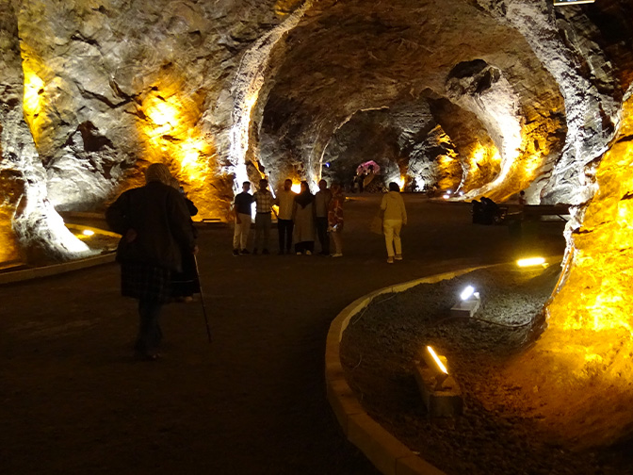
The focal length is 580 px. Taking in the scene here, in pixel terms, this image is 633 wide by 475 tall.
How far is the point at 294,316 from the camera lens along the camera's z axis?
21.9 feet

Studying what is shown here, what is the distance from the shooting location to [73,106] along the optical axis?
1791 centimetres

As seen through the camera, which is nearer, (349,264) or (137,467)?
(137,467)

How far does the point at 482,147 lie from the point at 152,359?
3287 cm

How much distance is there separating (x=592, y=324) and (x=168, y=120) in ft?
54.4

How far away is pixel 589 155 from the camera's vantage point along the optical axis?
17794mm

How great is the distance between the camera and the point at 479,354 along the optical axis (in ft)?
17.9

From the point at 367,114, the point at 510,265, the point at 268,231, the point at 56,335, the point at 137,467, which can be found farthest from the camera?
the point at 367,114

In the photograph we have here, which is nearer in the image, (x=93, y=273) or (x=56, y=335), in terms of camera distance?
(x=56, y=335)

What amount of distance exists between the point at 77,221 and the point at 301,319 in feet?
38.8

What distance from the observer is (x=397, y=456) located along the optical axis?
121 inches

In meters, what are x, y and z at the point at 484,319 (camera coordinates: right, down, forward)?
(1.96, 0.96, 6.69)

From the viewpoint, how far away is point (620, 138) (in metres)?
4.42

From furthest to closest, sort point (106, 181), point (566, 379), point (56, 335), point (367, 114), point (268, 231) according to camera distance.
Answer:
point (367, 114)
point (106, 181)
point (268, 231)
point (56, 335)
point (566, 379)

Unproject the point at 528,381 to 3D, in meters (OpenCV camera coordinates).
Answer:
(1.62, 1.10, 4.35)

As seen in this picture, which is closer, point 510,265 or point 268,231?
point 510,265

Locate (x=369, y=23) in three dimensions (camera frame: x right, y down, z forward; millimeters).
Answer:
(1943, -7798, 21094)

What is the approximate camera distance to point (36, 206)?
10.8 m

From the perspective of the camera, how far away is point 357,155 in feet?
164

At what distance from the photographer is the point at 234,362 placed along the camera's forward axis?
5054 millimetres

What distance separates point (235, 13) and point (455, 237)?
9491 mm

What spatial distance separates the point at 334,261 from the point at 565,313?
21.4 ft

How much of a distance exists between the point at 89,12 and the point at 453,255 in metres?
12.5
